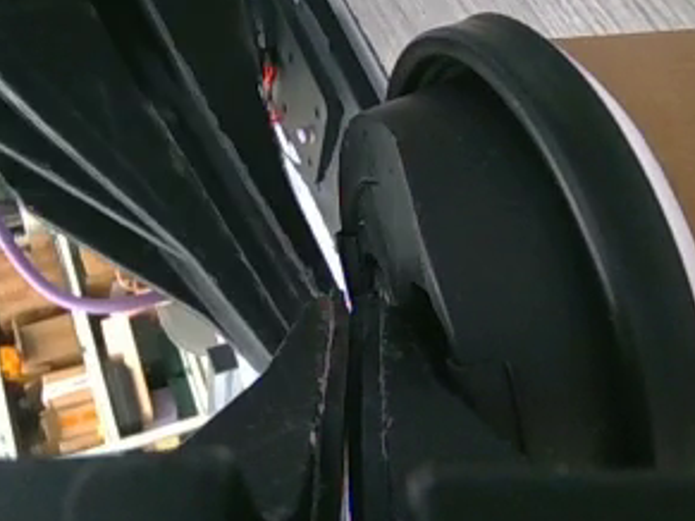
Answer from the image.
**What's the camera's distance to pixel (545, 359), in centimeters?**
10.7 centimeters.

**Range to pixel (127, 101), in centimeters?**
14.1 centimeters.

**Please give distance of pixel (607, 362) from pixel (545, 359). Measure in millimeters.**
7 millimeters.

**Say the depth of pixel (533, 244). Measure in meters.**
0.110 meters.

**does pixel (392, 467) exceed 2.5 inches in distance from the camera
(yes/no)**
Yes.

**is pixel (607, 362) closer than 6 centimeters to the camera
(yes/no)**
No.

